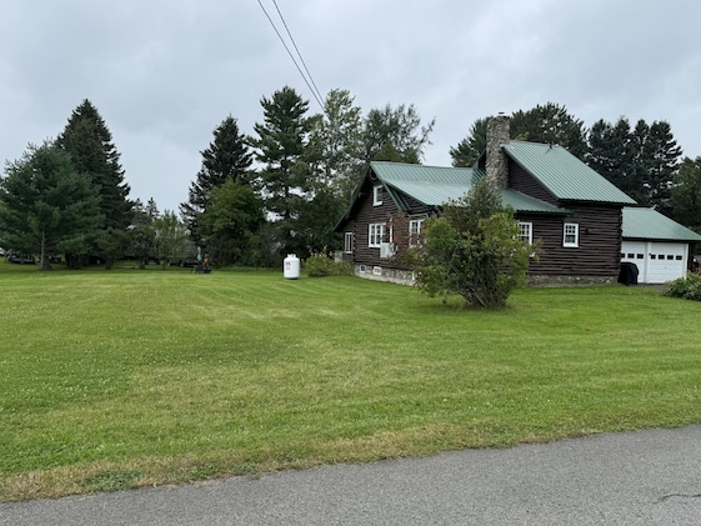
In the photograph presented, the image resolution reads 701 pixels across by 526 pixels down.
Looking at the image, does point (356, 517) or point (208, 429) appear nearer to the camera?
point (356, 517)

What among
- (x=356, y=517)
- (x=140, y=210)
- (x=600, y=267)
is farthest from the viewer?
(x=140, y=210)

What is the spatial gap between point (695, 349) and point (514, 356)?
11.1 ft

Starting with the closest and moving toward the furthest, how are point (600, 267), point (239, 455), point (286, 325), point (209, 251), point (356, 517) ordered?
point (356, 517), point (239, 455), point (286, 325), point (600, 267), point (209, 251)

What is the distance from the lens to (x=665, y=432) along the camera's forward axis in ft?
15.4

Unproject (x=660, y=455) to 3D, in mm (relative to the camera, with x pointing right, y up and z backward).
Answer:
(2455, -1524, -4184)

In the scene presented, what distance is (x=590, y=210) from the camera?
913 inches

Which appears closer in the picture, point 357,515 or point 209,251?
point 357,515

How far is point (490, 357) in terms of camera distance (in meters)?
7.88

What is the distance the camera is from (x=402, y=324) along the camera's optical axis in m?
11.3

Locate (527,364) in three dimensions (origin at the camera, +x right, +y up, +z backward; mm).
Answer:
(2486, -1417, -7434)

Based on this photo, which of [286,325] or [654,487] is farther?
[286,325]

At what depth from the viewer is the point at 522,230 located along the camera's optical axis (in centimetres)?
2208

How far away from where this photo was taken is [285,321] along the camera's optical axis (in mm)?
11540

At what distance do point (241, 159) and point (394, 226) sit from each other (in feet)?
118

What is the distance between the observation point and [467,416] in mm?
5055

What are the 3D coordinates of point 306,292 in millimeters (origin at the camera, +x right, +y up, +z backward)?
(-1521, -1044, -18645)

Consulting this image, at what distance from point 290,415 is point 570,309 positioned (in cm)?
1138

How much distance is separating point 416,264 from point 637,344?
21.7 feet

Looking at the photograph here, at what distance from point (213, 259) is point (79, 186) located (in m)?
10.9

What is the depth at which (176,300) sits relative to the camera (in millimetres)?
15456

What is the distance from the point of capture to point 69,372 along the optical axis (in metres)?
6.73

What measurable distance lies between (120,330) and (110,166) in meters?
46.7
